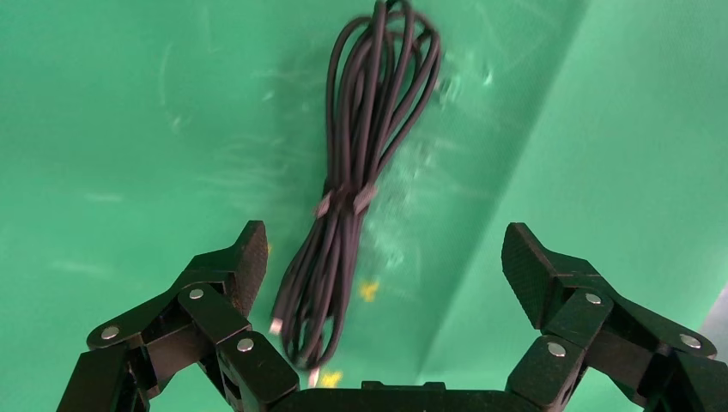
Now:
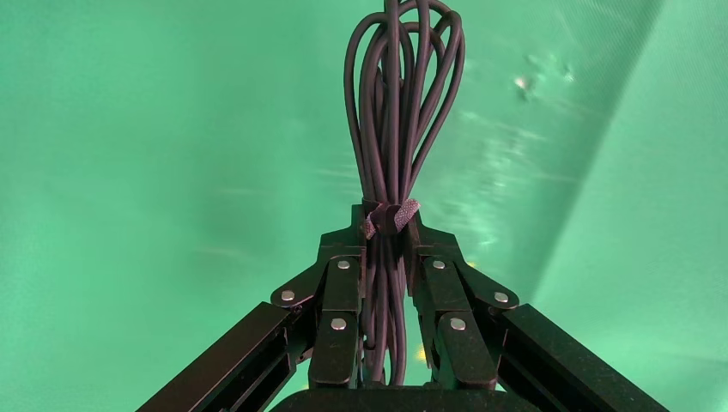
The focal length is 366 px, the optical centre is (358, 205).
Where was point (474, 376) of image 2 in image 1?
on the gripper
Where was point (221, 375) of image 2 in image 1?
on the gripper
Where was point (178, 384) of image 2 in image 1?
on the gripper
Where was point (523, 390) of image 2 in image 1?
on the gripper
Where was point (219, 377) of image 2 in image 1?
on the gripper
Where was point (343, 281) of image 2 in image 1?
on the gripper
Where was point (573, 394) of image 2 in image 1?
on the gripper
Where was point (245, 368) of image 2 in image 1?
on the gripper
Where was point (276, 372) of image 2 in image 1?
on the gripper
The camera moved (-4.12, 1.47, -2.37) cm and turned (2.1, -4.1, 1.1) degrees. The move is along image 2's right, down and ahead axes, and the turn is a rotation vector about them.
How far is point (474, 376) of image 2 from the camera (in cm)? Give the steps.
Same point in image 1: it moves with the camera, so can't triangulate
Depth ≈ 7.7 cm
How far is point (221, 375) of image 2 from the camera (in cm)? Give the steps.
Same point in image 1: it moves with the camera, so can't triangulate
Depth ≈ 7.9 cm
